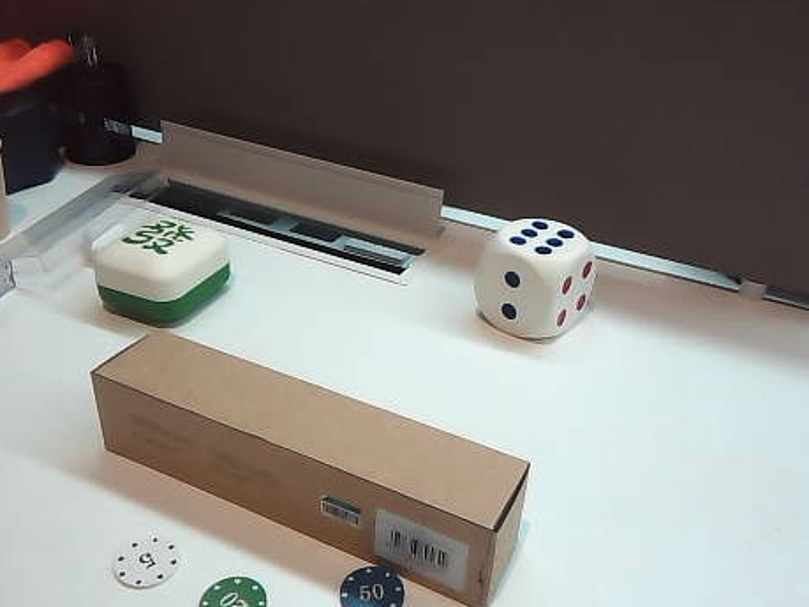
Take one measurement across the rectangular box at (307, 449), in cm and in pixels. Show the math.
Real span: about 9.1 cm
Edges: (276, 522), (332, 392)
Span in pixels = sqrt((332 - 276)^2 + (522 - 392)^2) = 142 px
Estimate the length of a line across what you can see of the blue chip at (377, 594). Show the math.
Real span: about 3.8 cm
Edges: (341, 594), (404, 594)
Span in pixels = 404 - 341 = 63 px
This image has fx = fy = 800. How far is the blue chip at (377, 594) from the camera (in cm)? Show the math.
Depth = focal length * real span / span in pixels = 800 * 3.8 / 63 = 48.3 cm
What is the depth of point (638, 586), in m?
0.496
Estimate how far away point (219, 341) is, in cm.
68.6
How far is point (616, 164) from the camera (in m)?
0.762
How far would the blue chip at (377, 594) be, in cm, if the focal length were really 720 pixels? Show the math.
Depth = focal length * real span / span in pixels = 720 * 3.8 / 63 = 43.4 cm
